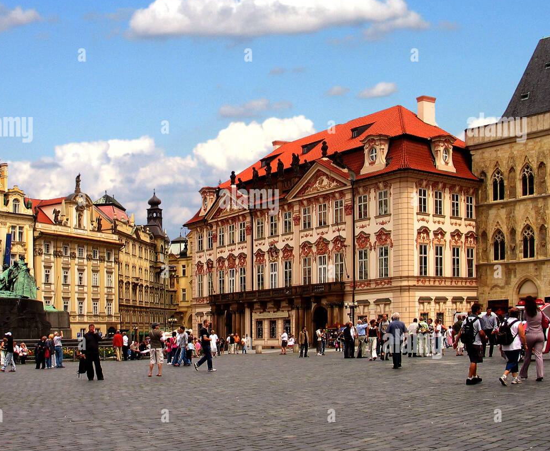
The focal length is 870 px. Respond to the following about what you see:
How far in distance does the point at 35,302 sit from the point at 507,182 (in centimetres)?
3092

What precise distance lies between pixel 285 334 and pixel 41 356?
50.6 ft

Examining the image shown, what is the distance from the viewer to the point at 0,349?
112 ft

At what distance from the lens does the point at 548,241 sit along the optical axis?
53.3 m

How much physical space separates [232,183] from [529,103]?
25.5 m

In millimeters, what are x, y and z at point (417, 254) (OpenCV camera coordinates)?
(8738, 1807, 54002)

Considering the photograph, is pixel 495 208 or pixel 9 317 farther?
pixel 495 208

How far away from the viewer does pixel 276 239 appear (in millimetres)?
64531

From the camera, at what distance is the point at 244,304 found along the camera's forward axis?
66581 mm

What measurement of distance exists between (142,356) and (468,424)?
35682mm

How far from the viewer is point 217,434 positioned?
38.3ft

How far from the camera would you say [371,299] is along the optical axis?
182ft

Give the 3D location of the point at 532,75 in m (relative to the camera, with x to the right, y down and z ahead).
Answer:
(16.83, -9.82, 57.66)

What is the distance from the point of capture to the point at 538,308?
713 inches

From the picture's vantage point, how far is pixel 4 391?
838 inches

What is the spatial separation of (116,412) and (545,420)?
711cm

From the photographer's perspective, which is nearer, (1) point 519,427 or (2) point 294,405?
(1) point 519,427

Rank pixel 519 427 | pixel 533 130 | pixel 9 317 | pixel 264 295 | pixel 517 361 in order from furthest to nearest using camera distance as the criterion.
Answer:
pixel 264 295 → pixel 533 130 → pixel 9 317 → pixel 517 361 → pixel 519 427

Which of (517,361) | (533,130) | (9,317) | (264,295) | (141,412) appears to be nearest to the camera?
(141,412)

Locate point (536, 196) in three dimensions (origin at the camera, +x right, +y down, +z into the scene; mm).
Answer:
(15970, -1796, 53908)

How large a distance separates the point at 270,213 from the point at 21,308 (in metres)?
28.3

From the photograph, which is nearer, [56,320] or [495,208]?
[56,320]

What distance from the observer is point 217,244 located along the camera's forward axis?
7195cm
